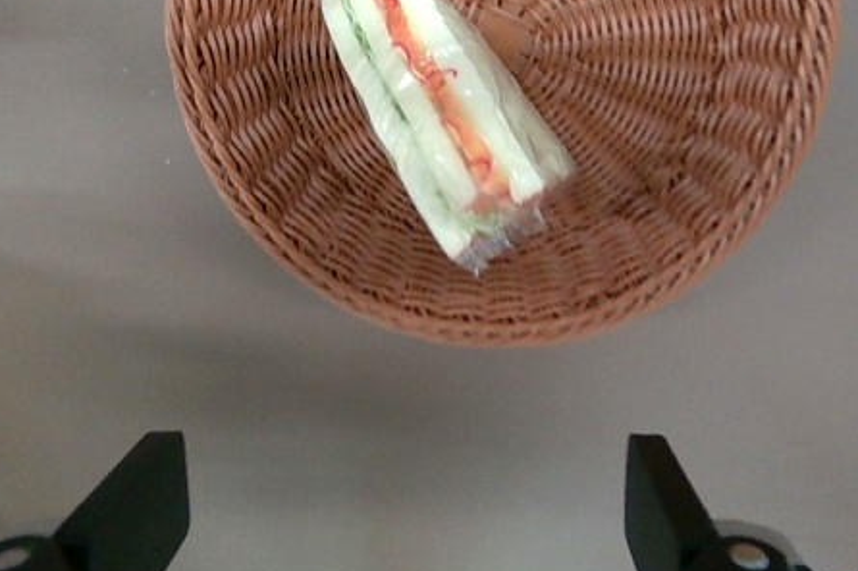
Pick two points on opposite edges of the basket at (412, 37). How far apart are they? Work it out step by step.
Actual size ≈ 29.1 cm
Edge pixels: (166, 37), (835, 37)
Size in the image = 835 - 166 = 669 px
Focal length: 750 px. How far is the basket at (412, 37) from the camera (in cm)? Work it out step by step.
Distance from the camera = focal length × actual size / size in the image = 750 × 29.1 / 669 = 32.6 cm
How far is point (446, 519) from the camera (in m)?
0.496
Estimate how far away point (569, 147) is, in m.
0.381
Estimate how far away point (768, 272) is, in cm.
42.3
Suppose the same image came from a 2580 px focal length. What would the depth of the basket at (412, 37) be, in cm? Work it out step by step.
Distance from the camera = focal length × actual size / size in the image = 2580 × 29.1 / 669 = 112.2 cm
